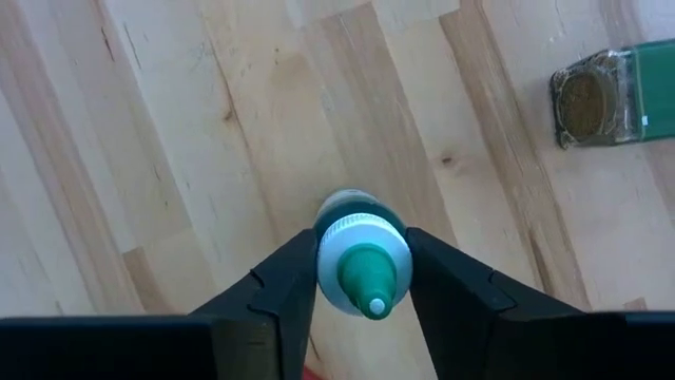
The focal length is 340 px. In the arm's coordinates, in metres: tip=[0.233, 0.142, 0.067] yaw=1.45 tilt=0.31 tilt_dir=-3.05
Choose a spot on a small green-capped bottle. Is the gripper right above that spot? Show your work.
Small green-capped bottle: pixel (362, 264)
Going straight down, the gripper lands at: (367, 248)
Offset right in the picture: about -0.002 m
Offset up in the picture: about 0.001 m
Picture right, in the arm's axes = (cos(yaw), sin(yaw)) = (cos(1.45), sin(1.45)) = (0.121, 0.993)
Picture up, in the arm's axes = (-sin(yaw), cos(yaw)) = (-0.993, 0.121)
Move = offset right * picture right + offset up * picture up = -0.002 * (0.121, 0.993) + 0.001 * (-0.993, 0.121) = (-0.001, -0.002) m
New position = tip + move = (0.233, 0.142) + (-0.001, -0.002) = (0.232, 0.140) m
Length of the move = sqrt((-0.001)^2 + (-0.002)^2) = 0.002 m
Lined up (within 0.02 m)? 0.002 < 0.02, so yes
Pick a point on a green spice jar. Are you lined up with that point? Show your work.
Green spice jar: pixel (596, 101)
Going straight down, the gripper lands at: (367, 248)
Offset right in the picture: about 0.102 m
Offset up in the picture: about 0.056 m
Picture right, in the arm's axes = (cos(yaw), sin(yaw)) = (cos(1.45), sin(1.45)) = (0.121, 0.993)
Picture up, in the arm's axes = (-sin(yaw), cos(yaw)) = (-0.993, 0.121)
Move = offset right * picture right + offset up * picture up = 0.102 * (0.121, 0.993) + 0.056 * (-0.993, 0.121) = (-0.043, 0.108) m
New position = tip + move = (0.233, 0.142) + (-0.043, 0.108) = (0.190, 0.250) m
Length of the move = sqrt((-0.043)^2 + 0.108^2) = 0.116 m
Lined up (within 0.02 m)? 0.116 >= 0.02, so no
